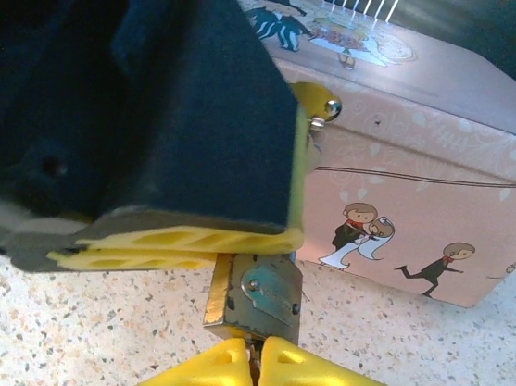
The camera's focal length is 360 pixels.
Query: Getting the pink tin seen at [417, 185] to the padlock seen at [255, 302] means moving it which way on screen, right or left?
Result: left
Query: Measured against the key seen at [251, 349], does the pink tin seen at [417, 185] sit left or right in the frame?
Result: right
Query: Is the key seen at [251, 349] farther from or closer to the camera than the pink tin seen at [417, 185]? State which.
Result: closer
Query: On screen, must the pink tin seen at [417, 185] move down or up to reach the key seen at [251, 349]?
Result: down
Query: Which way, up or down in the image, would the padlock seen at [255, 302] have to slide to end up at the pink tin seen at [417, 185]?
Result: up
Query: The pink tin seen at [417, 185] is the target. Does the padlock seen at [255, 302] need to go farther from the camera or closer to it to reach it? Answer with one word.
Result: farther
